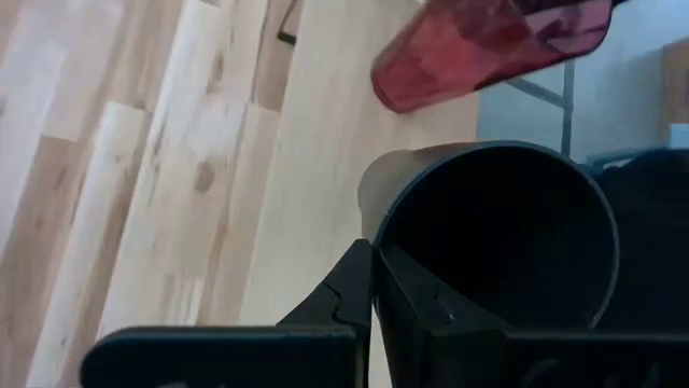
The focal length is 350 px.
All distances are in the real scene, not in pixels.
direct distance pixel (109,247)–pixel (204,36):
254 mm
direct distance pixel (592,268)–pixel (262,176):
360 mm
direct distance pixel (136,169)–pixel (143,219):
53 mm
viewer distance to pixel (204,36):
401 mm
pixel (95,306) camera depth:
342 mm
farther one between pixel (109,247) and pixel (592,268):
pixel (109,247)
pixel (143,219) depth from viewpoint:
363 mm
